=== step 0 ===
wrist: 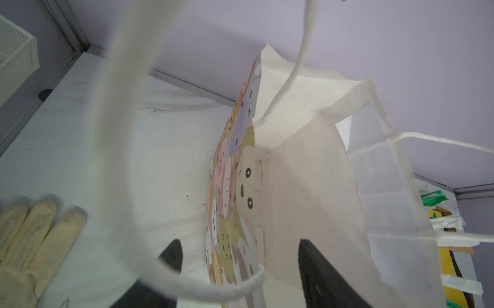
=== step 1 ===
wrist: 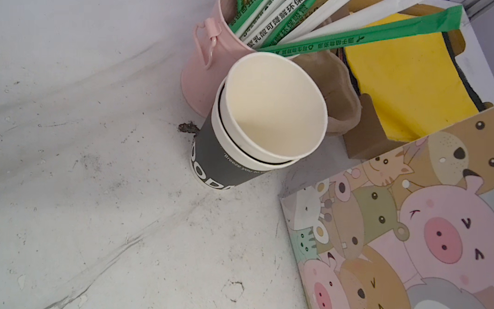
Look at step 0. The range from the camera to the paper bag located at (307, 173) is 25 cm.
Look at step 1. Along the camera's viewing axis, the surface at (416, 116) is 48 cm out.
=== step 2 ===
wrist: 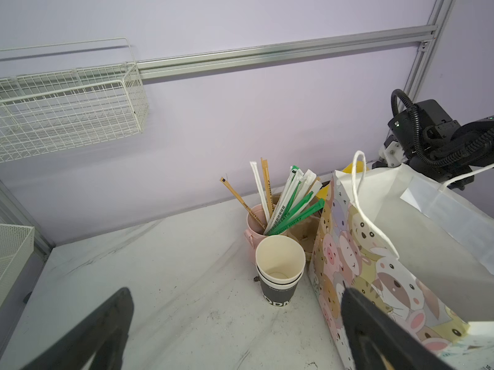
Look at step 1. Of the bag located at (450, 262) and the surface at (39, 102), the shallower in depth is the bag located at (450, 262).
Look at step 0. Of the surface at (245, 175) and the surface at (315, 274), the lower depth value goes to the surface at (315, 274).
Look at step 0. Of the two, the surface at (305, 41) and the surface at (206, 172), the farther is the surface at (206, 172).
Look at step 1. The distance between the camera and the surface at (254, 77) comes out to 28 cm.
